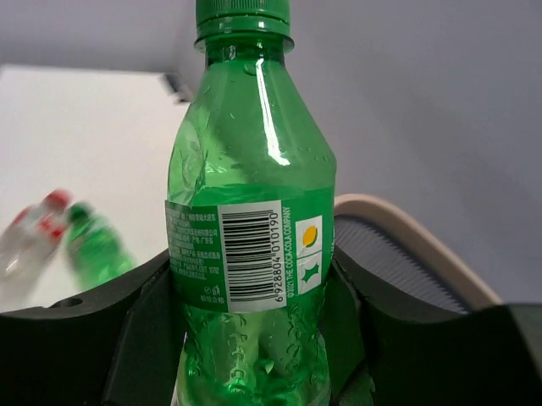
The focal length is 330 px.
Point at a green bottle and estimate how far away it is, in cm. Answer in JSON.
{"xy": [251, 182], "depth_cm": 9.2}
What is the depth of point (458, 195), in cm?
44.3
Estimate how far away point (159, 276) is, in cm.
10.0
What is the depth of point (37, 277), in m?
0.44
